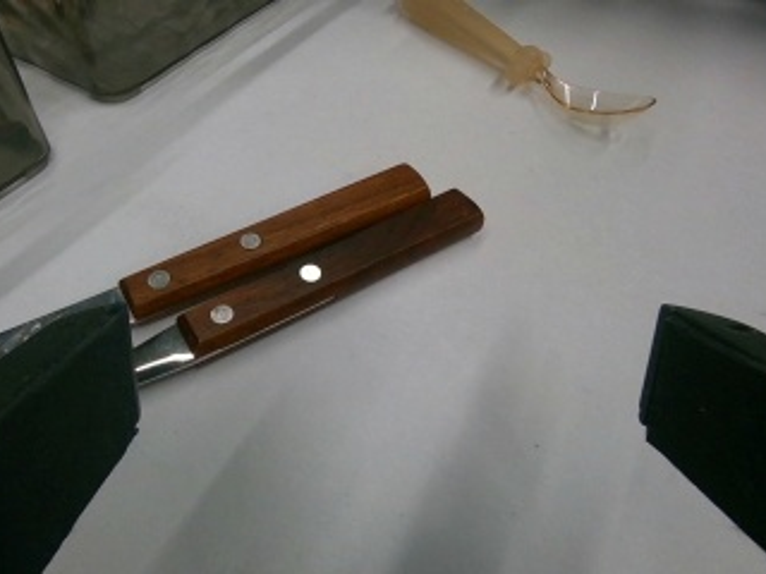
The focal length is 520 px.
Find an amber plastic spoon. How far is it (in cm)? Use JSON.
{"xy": [501, 51], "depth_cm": 22.5}
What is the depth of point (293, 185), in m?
0.177
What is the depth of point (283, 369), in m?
0.136
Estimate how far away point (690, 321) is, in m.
0.076
